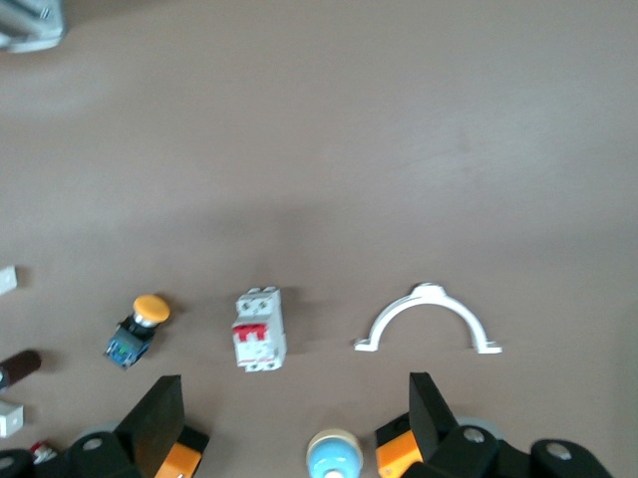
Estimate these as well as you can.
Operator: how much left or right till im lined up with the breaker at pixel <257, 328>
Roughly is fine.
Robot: Left: 0.05 m
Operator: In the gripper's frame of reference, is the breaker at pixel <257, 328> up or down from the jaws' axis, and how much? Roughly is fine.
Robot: Down: 0.05 m
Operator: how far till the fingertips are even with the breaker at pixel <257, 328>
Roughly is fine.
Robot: Approximately 0.20 m
